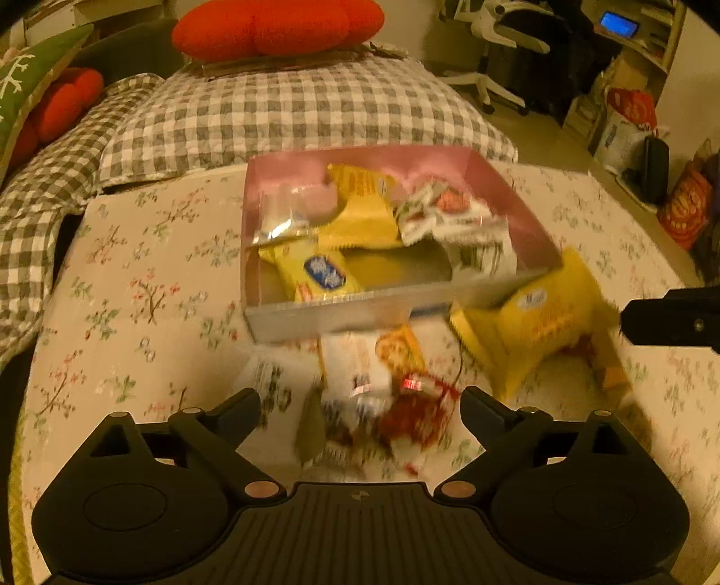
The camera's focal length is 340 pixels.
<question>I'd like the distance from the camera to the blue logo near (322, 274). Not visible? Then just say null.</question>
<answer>237 mm</answer>
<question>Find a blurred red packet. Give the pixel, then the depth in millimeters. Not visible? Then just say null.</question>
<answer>(418, 413), 184 mm</answer>
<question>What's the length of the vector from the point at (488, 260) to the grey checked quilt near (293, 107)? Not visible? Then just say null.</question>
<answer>307 mm</answer>
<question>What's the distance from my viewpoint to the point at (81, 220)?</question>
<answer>282 mm</answer>
